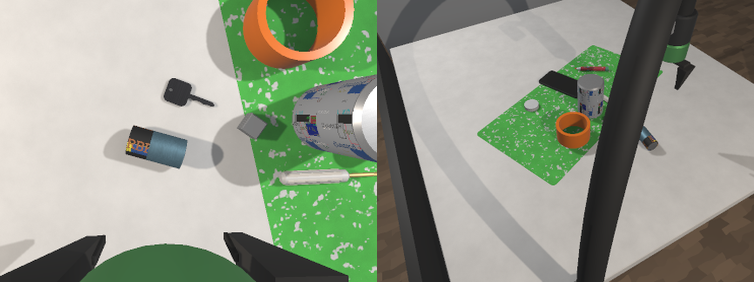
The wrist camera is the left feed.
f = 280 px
### Figure out whether the point at (370, 193) or the battery at (155, 146) is nearer the camera.
The closer one is the battery at (155, 146).

### Which one is less deep in the scene, the key at (182, 93) or the can at (365, 117)?
the can

### Out of the point at (374, 120) and the screwdriver at (319, 176), which one is the farther away?
That's the screwdriver at (319, 176).

### how far the key at (182, 93) from the screwdriver at (319, 176)
I need it in mm.
The distance is about 178 millimetres.

